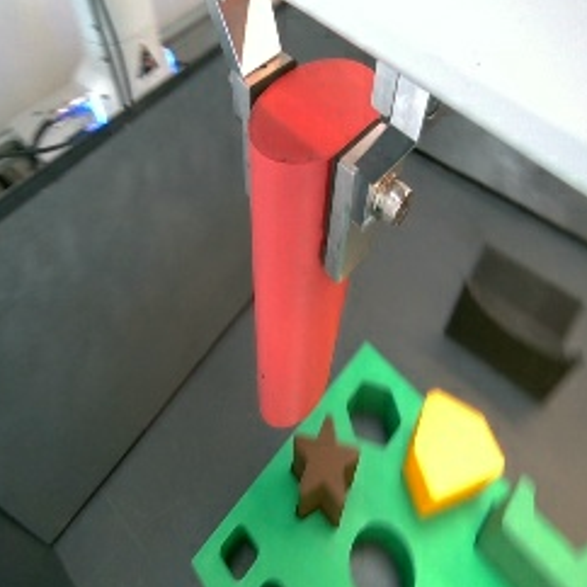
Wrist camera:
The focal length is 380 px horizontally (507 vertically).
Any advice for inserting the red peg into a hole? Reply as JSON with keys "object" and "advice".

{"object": "red peg", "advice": "Keep a firm grip, line it up with the matching hole, hold it upright and lower it slowly."}

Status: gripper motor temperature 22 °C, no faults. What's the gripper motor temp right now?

The gripper motor is at 22 °C.

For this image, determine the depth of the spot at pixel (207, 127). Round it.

~18 in

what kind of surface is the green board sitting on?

a dark grey, flat surface

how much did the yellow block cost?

I can't tell the yellow block's price from a photo.

